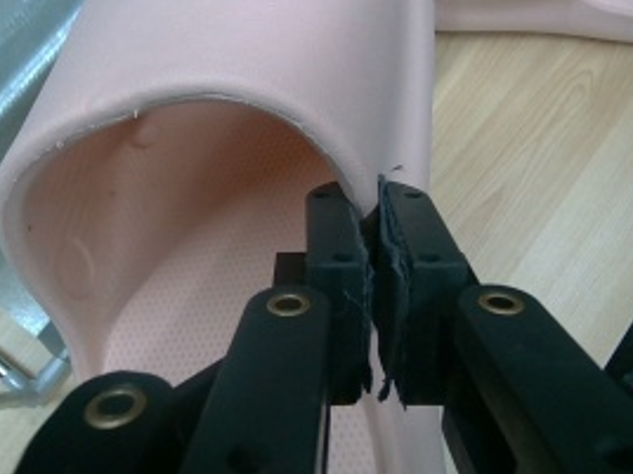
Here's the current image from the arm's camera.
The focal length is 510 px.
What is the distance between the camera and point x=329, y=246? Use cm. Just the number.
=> 9.0
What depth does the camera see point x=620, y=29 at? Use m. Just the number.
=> 0.363
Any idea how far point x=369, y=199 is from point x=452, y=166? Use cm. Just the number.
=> 26.6
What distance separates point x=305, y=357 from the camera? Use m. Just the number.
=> 0.068
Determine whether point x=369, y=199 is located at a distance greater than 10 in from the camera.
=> No
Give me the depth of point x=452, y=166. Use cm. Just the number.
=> 36.3
